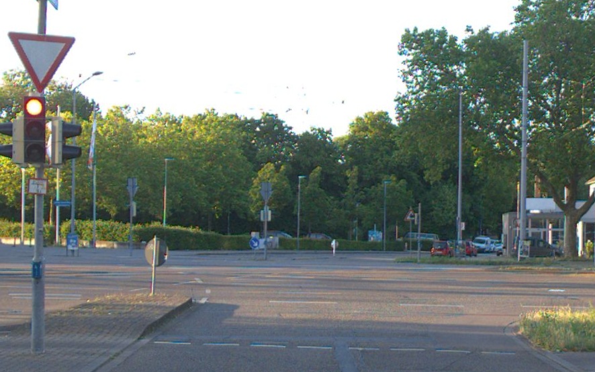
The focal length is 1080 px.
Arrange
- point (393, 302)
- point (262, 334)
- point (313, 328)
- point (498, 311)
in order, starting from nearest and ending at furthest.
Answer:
point (262, 334) → point (313, 328) → point (498, 311) → point (393, 302)

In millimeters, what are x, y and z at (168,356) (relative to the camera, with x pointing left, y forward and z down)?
(1677, 14108, 2107)

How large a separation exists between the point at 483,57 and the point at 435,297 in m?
41.4

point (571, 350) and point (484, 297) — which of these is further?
point (484, 297)

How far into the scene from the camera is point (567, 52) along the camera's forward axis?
66375 millimetres

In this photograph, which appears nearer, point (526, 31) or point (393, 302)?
point (393, 302)

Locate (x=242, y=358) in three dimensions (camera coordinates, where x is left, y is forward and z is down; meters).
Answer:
(0.72, 14.09, 2.14)

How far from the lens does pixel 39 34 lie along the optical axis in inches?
558

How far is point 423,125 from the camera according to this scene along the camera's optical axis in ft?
218

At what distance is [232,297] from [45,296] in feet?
14.2

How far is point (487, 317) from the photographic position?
2183cm

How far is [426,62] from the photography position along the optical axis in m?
66.8

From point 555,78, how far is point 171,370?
59.6 m

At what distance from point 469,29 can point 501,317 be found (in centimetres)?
4834

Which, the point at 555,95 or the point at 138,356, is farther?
the point at 555,95

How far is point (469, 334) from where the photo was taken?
18.4 m

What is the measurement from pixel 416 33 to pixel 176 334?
53.6m

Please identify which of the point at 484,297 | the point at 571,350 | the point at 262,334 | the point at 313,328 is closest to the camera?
the point at 571,350

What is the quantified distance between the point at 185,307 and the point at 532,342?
763cm

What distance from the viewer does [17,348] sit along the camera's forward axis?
1458 centimetres

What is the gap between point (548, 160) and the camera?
63303 millimetres

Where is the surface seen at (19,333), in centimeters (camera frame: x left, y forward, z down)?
(413, 1630, 210)

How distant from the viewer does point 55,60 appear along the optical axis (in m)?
14.2
